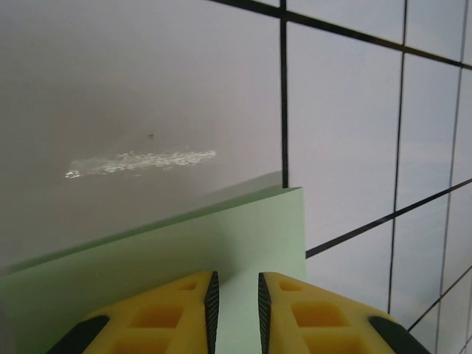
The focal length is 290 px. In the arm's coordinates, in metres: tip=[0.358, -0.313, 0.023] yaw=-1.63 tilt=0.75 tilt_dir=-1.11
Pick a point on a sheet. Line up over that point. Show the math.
Sheet: pixel (185, 251)
Where the gripper would land: (220, 274)
Error right in the picture ≈ -0.014 m
Error up in the picture ≈ 0.011 m
Picture right, in the arm's axes = (cos(yaw), sin(yaw)) = (cos(-1.63), sin(-1.63)) = (-0.059, -0.998)
Picture up, in the arm's axes = (-sin(yaw), cos(yaw)) = (0.998, -0.059)
Move = error right * picture right + error up * picture up = -0.014 * (-0.059, -0.998) + 0.011 * (0.998, -0.059) = (0.012, 0.013) m
Goal = tip + move = (0.358, -0.313) + (0.012, 0.013) = (0.370, -0.300) m
Distance to move = sqrt(0.012^2 + 0.013^2) = 0.018 m
Lined up to begin with (within 0.02 m)? 0.018 < 0.02, so yes
